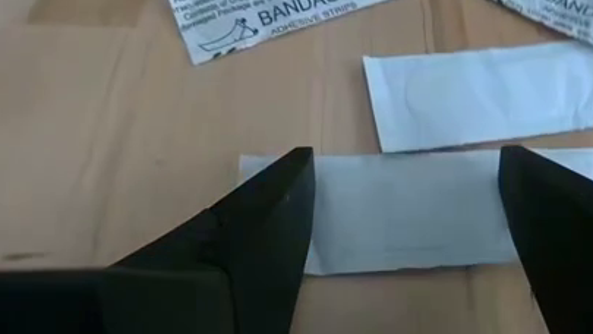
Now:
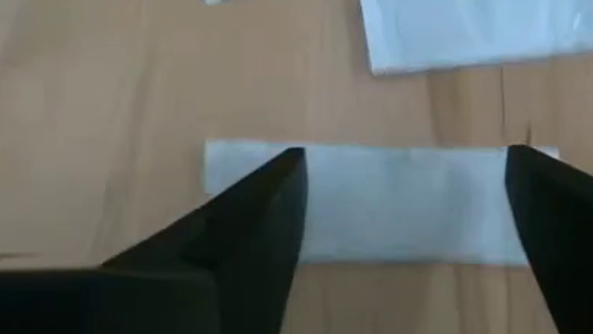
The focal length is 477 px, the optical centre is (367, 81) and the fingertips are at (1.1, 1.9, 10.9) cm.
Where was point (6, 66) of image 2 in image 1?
out of view
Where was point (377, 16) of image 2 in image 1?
[383, 88]
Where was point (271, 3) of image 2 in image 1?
[266, 66]
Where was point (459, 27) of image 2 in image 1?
[472, 98]
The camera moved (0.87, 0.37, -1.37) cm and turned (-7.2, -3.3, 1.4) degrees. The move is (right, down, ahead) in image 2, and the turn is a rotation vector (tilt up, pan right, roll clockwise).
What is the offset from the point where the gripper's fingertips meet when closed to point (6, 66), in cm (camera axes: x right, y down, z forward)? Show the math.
Match in image 1: out of view, so can't triangulate
Depth ≈ 13.3 cm
Right of the camera = (x - centre x) × depth / focal length = (6 - 367) × 13.3 / 477 = -10.1 cm
Down from the camera = (y - centre y) × depth / focal length = (66 - 81) × 13.3 / 477 = -0.4 cm
From the fingertips = (right, down, depth) - fingertips = (-10.1, -0.4, 13.3) - (1.1, 1.9, 10.9) = (-11.2, -2.3, 2.4) cm
Between the fingers? no
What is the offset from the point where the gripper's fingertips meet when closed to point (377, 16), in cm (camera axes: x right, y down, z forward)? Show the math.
Match in image 1: (383, 88)
Lens distortion: small
Without the rotation = (383, 88) rotated by (7.2, 3.3, -1.4) degrees = (410, 27)
Shift in x = 410 - 377 = 33 px
Pixels from centre = 410 - 367 = 43 px
Depth = (focal length × move right - pixels from centre × move ahead) / shift = (477 × 0.87 - 43 × (-1.37)) / 33 = (414.99 - (-58.91)) / 33 = 473.9 / 33 = 14.4 cm
Right of the camera = (x - centre x) × depth / focal length = (377 - 367) × 14.4 / 477 = 0.3 cm
Down from the camera = (y - centre y) × depth / focal length = (16 - 81) × 14.4 / 477 = -2.0 cm
From the fingertips = (right, down, depth) - fingertips = (0.3, -2.0, 14.4) - (1.1, 1.9, 10.9) = (-0.8, -3.9, 3.5) cm
Between the fingers? no
